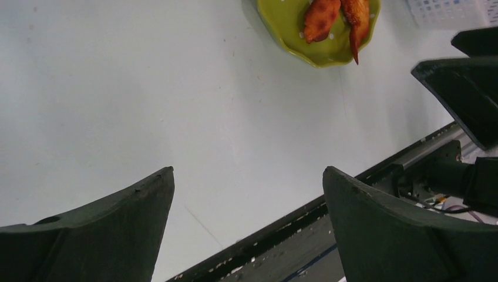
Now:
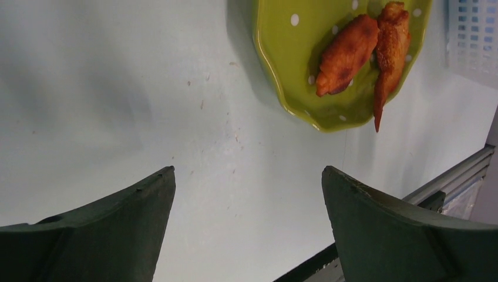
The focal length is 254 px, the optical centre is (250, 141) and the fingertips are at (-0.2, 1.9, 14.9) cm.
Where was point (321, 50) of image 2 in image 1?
[303, 13]
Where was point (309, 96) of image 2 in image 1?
[302, 45]
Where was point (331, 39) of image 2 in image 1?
[309, 6]
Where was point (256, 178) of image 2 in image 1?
[276, 108]
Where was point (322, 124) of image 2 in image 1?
[316, 62]
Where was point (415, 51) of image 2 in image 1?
[376, 8]
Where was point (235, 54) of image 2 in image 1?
[249, 23]
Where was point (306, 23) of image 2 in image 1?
out of view
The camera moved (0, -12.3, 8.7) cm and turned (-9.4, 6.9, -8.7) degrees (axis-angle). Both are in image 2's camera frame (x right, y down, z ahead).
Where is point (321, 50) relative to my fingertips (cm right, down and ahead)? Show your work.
Same point in image 1: (303, 13)
Lens distortion: small
Without the rotation = (303, 13) rotated by (9.4, -6.9, 8.7) degrees = (299, -32)
Shift in y = -32 - 50 = -82 px
Pixels from centre = -32 - 141 = -173 px
Depth = (focal length · move down - pixels from centre · move ahead) / shift = (254 · (-12.3) - (-173) · 8.7) / (-82) = (-3124.2 - (-1505.1)) / (-82) = -1619.1 / (-82) = 19.7 cm
Right of the camera = (x - centre x) · depth / focal length = (321 - 250) · 19.7 / 254 = 5.5 cm
Down from the camera = (y - centre y) · depth / focal length = (50 - 141) · 19.7 / 254 = -7.1 cm
From the fingertips = (right, down, depth) - fingertips = (5.5, -7.1, 19.7) - (-0.2, 1.9, 14.9) = (5.7, -9.0, 4.8) cm
Between the fingers? no
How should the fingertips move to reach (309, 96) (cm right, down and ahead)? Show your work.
Same point in image 1: (302, 45)
Lens distortion: small
Without the rotation = (302, 45) rotated by (9.4, -6.9, 8.7) degrees = (291, 4)
Shift in y = 4 - 96 = -92 px
Pixels from centre = 4 - 141 = -137 px
Depth = (focal length · move down - pixels from centre · move ahead) / shift = (254 · (-12.3) - (-137) · 8.7) / (-92) = (-3124.2 - (-1191.9)) / (-92) = -1932.3 / (-92) = 21.0 cm
Right of the camera = (x - centre x) · depth / focal length = (309 - 250) · 21.0 / 254 = 4.9 cm
Down from the camera = (y - centre y) · depth / focal length = (96 - 141) · 21.0 / 254 = -3.7 cm
From the fingertips = (right, down, depth) - fingertips = (4.9, -3.7, 21.0) - (-0.2, 1.9, 14.9) = (5.1, -5.6, 6.1) cm
Between the fingers? no
